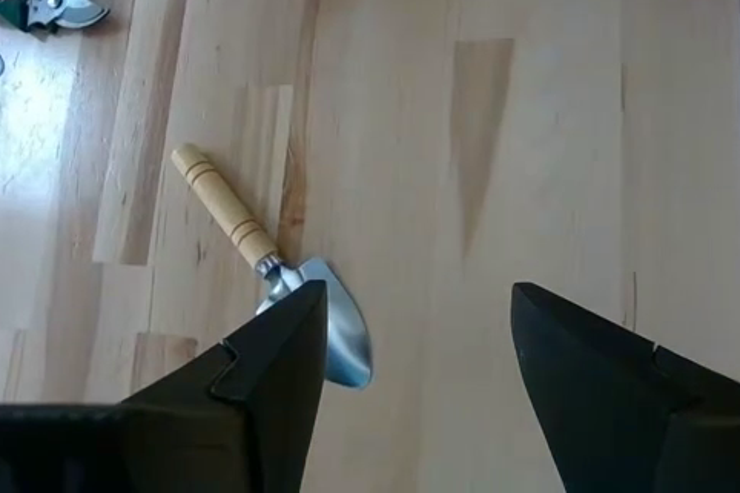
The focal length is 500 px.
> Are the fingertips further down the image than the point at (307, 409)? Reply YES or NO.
NO.
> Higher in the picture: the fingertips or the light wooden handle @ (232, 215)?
In the picture, the light wooden handle @ (232, 215) appears higher than the fingertips.
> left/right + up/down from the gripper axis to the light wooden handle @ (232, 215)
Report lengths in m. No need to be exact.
The gripper should go 0.09 m left and 0.04 m down.
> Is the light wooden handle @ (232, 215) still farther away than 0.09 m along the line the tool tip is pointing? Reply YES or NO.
YES.
